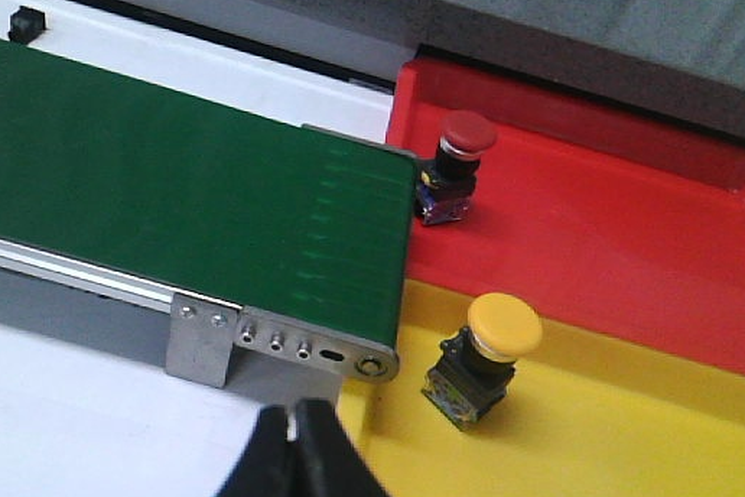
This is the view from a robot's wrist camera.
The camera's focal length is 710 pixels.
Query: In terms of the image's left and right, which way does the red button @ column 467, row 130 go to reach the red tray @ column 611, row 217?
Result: right
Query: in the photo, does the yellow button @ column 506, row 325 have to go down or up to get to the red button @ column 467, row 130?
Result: up
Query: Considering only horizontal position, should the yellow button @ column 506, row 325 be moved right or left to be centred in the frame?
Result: left
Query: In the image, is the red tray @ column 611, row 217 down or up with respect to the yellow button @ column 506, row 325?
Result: up
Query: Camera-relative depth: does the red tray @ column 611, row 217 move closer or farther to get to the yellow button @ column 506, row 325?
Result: closer
